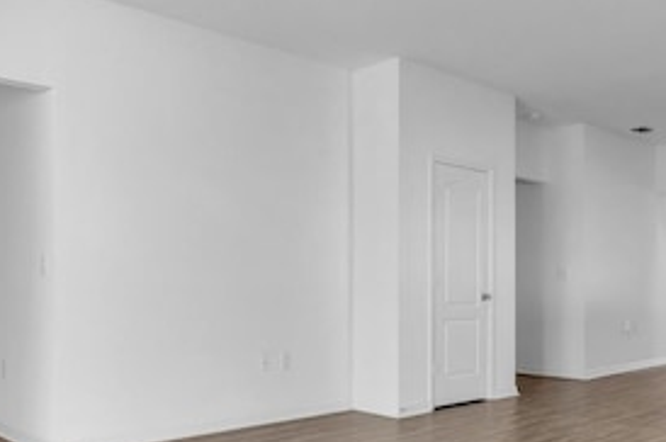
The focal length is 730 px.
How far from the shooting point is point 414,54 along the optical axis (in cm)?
578

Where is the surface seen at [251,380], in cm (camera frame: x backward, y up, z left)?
(-528, -119, 60)

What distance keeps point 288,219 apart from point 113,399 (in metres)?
1.91

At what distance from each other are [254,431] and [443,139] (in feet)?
9.47

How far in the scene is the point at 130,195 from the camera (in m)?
4.74

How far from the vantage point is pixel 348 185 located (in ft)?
20.1

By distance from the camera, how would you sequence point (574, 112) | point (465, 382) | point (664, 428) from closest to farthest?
1. point (664, 428)
2. point (465, 382)
3. point (574, 112)

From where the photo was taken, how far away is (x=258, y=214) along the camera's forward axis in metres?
5.44

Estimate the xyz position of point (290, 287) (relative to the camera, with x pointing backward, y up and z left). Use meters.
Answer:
(-5.61, -0.53, 0.33)

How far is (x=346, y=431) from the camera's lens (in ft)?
16.7

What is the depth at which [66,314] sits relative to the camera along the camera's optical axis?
14.4 ft

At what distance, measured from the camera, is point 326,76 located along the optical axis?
6.06 metres

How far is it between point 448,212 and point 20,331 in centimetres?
349

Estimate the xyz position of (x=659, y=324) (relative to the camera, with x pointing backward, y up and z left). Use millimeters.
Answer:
(-9271, -1358, -4235)

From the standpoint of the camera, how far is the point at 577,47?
18.3 feet

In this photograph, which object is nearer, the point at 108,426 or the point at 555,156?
the point at 108,426

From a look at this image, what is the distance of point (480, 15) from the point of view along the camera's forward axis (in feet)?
16.3

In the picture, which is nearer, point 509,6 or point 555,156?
point 509,6

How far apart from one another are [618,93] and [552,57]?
142 centimetres

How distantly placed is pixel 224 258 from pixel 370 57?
78.3 inches

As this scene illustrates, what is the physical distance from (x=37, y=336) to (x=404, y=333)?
2727mm

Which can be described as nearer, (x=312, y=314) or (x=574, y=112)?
(x=312, y=314)

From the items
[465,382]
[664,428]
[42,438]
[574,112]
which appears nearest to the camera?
[42,438]
